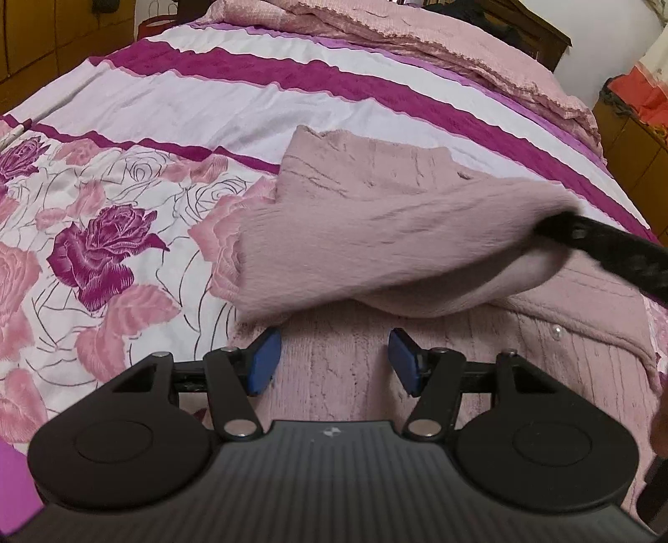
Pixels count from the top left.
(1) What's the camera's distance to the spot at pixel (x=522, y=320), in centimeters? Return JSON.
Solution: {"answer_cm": 20.3}
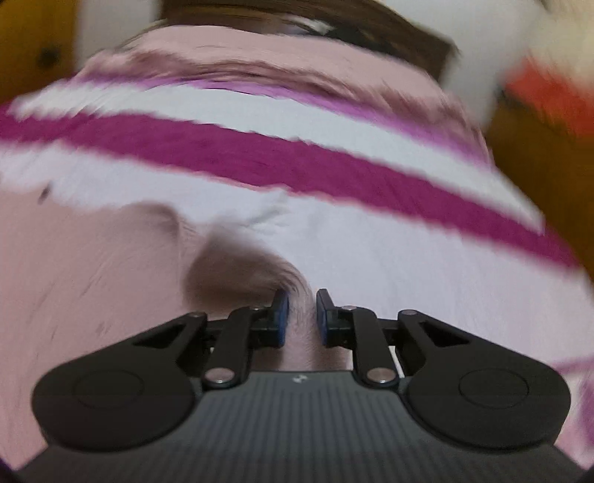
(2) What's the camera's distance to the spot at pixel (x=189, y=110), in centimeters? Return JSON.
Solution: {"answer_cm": 48.9}
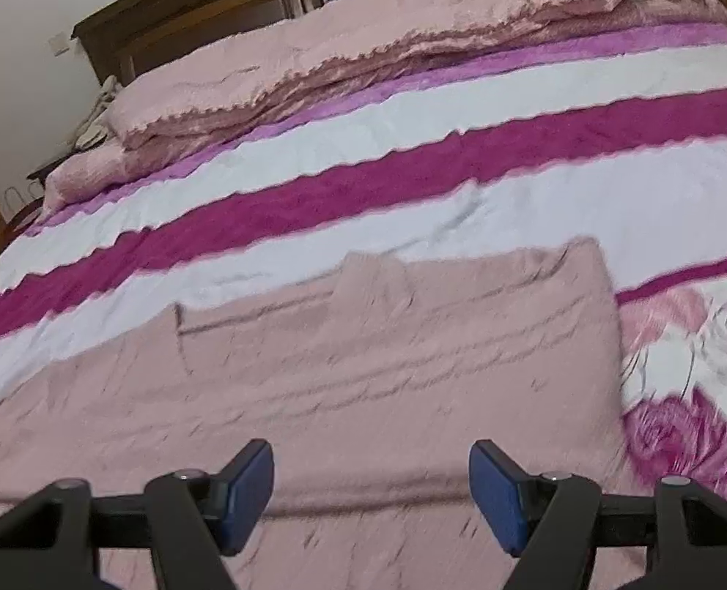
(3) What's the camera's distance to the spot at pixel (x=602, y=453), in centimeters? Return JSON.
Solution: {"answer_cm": 19.6}
